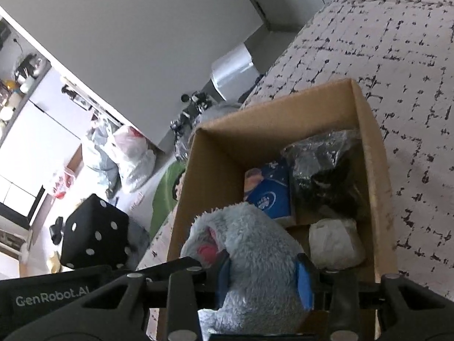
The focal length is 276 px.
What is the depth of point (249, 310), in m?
0.12
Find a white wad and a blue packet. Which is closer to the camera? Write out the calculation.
White wad: pixel (336, 243), depth ≈ 20.8 cm
Blue packet: pixel (269, 192), depth ≈ 26.1 cm
Depths: 20.8 < 26.1
Answer: white wad
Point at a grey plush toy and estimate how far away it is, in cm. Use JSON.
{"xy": [257, 243], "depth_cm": 13.1}
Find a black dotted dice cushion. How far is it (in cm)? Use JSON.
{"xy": [96, 232], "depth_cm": 96.7}
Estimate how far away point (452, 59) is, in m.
0.25
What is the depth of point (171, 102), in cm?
122.4
